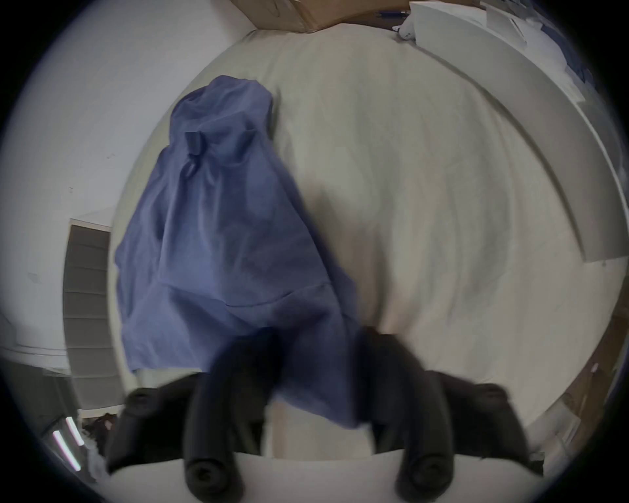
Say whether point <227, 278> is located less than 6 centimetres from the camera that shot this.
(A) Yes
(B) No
B

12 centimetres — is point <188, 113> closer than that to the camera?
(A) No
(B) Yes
A

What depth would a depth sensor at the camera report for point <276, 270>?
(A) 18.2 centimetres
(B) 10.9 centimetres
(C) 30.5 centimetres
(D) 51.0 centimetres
B

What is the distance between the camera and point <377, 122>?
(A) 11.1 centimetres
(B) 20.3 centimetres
A

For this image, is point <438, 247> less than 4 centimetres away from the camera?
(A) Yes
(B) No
B

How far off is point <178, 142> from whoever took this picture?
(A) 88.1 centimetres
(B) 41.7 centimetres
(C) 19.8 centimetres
C

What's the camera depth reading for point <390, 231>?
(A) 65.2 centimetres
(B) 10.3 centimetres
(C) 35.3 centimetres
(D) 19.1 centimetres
B

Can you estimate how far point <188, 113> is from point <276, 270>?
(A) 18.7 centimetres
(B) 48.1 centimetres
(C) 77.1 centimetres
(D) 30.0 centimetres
D

